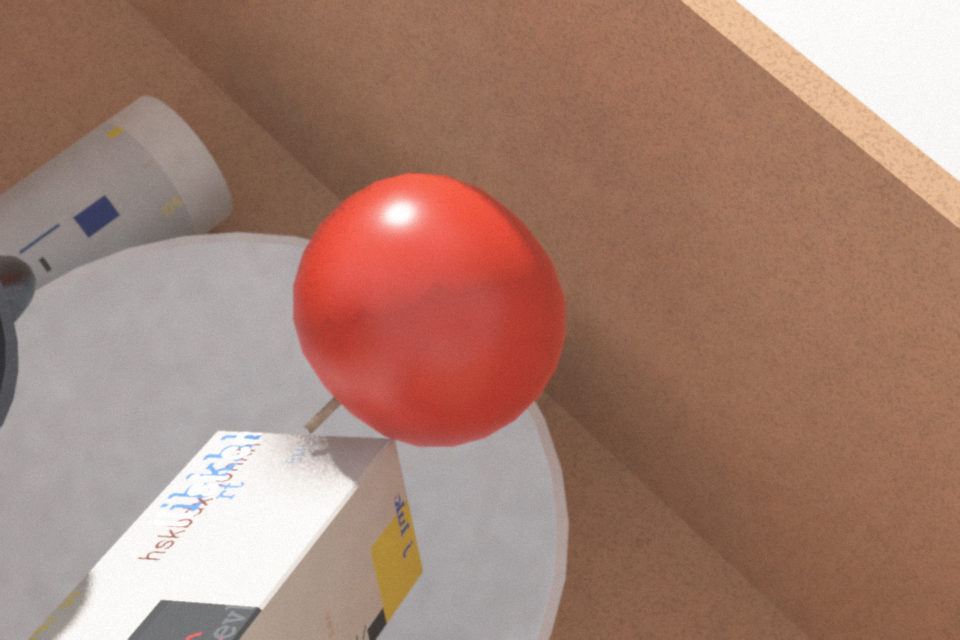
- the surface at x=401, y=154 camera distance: 65.5 centimetres.
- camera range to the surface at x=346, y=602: 51.2 centimetres.
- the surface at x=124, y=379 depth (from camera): 65.8 centimetres.
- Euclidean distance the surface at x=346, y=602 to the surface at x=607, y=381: 15.3 centimetres.
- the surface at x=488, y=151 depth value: 60.8 centimetres.
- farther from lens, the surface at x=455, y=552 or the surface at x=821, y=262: The surface at x=455, y=552.
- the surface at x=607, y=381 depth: 64.2 centimetres.
